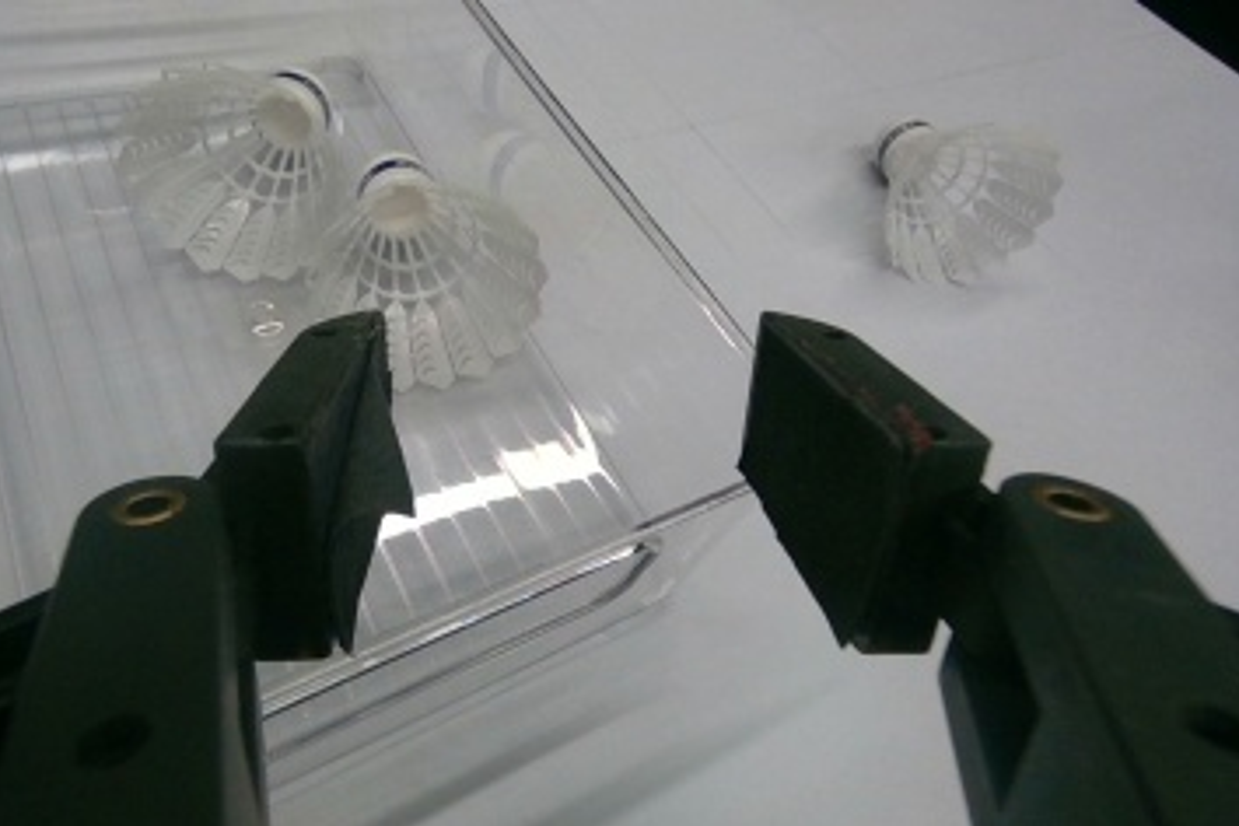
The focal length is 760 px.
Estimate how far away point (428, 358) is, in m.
0.230
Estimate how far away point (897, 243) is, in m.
0.304
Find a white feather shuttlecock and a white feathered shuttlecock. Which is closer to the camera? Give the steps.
White feather shuttlecock: at (229, 162), depth ≈ 24.8 cm
White feathered shuttlecock: at (971, 176), depth ≈ 30.1 cm
Compare the depths: 24.8 < 30.1
Closer: white feather shuttlecock
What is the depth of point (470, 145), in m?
0.298
